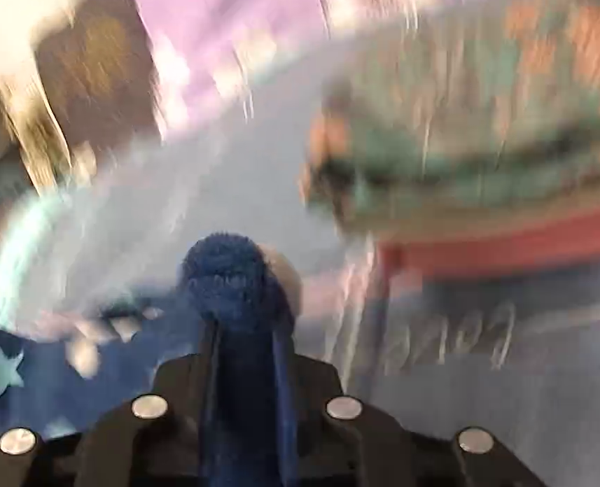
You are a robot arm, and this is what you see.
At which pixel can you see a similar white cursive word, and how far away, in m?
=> [436, 342], 0.188 metres
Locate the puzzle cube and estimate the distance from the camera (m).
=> puzzle cube not visible
